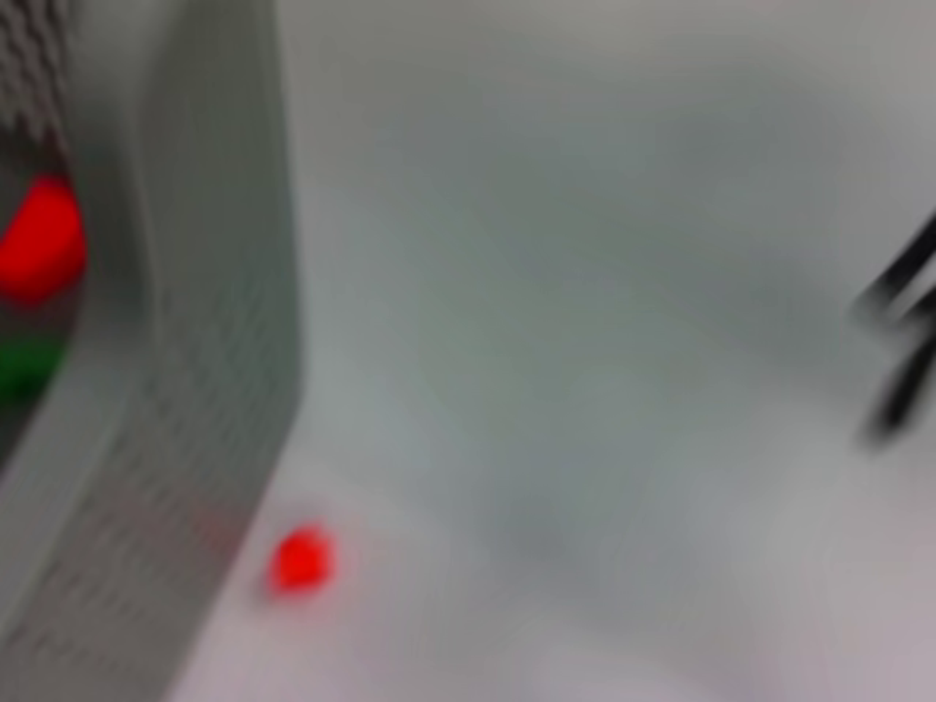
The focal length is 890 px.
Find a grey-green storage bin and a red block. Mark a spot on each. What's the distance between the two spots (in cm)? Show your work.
Grey-green storage bin: pixel (138, 468), depth ~ 14.7 cm
Red block: pixel (44, 240), depth ~ 27.8 cm
Gap in the image plane ~ 9.3 cm
Depth gap = 27.8 - 14.7 = 13.1 cm
Distance = sqrt(gap in the image plane**2 + depth gap**2) = sqrt(9.3**2 + 13.1**2) = 16.1 cm
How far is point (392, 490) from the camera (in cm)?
27.1
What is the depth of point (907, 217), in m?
0.311
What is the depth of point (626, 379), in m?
0.287
